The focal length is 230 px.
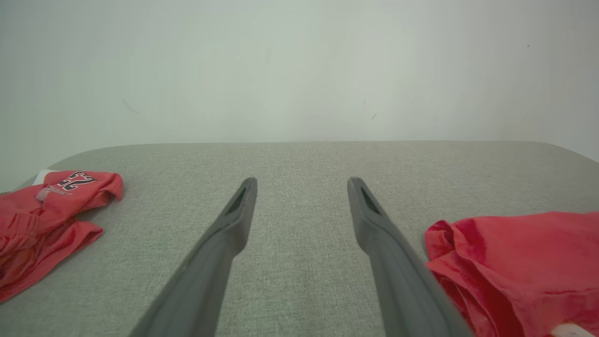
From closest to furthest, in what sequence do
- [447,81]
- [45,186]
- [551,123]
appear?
[45,186] → [447,81] → [551,123]

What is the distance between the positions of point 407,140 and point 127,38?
0.658 m

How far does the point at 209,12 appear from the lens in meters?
0.423

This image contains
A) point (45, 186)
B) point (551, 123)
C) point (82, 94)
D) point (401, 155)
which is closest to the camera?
point (45, 186)

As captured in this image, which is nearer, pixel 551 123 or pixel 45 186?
pixel 45 186

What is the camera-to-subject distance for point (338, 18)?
1.472 feet

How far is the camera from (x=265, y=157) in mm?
334

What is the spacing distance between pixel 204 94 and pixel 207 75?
4.1 cm

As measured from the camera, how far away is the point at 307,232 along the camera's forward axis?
0.678 ft

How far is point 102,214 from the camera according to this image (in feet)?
0.726

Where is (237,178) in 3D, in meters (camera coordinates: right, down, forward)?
(-0.071, 0.020, 0.278)

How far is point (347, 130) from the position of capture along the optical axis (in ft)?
1.845

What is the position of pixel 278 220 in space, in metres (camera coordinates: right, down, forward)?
(-0.017, 0.056, 0.219)

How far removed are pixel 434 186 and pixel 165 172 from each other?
1.099 feet

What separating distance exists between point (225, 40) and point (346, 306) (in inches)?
18.88

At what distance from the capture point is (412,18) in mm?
460

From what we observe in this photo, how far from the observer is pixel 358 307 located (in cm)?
15.5

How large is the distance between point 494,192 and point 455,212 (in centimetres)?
8.6

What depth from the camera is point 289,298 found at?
0.158 metres

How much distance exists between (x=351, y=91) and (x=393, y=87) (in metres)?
0.101

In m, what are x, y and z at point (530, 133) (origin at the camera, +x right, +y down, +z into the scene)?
(0.663, -0.081, 0.618)

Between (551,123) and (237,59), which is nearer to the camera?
(237,59)

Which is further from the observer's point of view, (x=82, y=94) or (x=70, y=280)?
(x=82, y=94)
